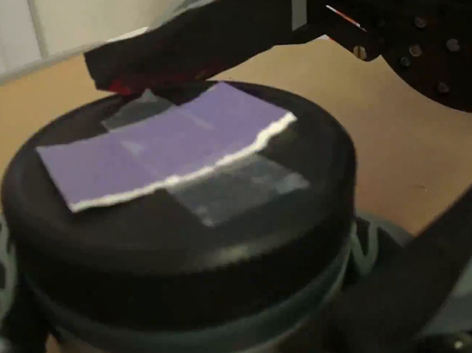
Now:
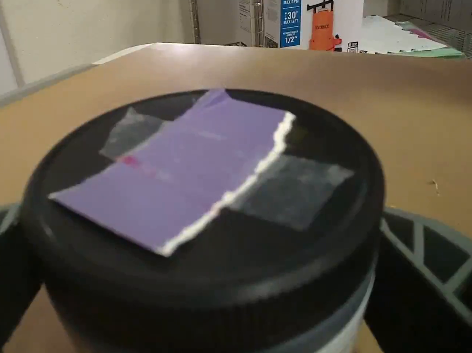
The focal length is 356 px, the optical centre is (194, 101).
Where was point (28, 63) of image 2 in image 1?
[52, 36]
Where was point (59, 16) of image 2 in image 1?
out of view
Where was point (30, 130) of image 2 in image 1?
[38, 104]
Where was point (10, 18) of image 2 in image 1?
out of view
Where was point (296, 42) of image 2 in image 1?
hidden
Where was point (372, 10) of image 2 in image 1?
hidden
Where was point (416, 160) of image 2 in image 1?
[409, 161]
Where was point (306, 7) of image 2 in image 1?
out of view
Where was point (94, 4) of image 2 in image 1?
out of view
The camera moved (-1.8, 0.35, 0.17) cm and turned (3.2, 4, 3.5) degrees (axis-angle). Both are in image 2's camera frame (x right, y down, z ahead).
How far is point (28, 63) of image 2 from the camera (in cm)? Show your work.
Match in image 1: (52, 36)
Lens distortion: small
Without the rotation = (52, 36) rotated by (-3.2, -4, -3.5) degrees = (20, 64)
Disparity in x = 20 - 28 = -8 px, too small to triangulate
Estimated depth ≈ 102.9 cm
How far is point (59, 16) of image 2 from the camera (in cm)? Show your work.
Match in image 1: out of view, so can't triangulate
Estimated depth ≈ 99.7 cm
